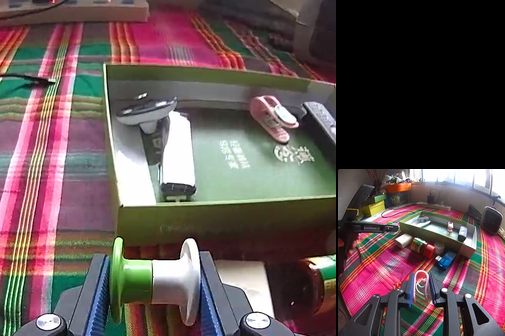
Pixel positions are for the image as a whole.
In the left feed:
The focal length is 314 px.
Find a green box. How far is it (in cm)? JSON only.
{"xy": [251, 214], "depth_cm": 16.2}
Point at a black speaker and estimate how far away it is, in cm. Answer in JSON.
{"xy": [332, 26], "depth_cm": 35.2}
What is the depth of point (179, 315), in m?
0.148
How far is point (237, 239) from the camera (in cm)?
18.0
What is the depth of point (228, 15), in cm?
49.2
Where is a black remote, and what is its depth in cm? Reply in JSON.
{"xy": [328, 133], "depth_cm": 23.7}
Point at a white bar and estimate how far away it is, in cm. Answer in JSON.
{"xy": [178, 156], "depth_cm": 20.8}
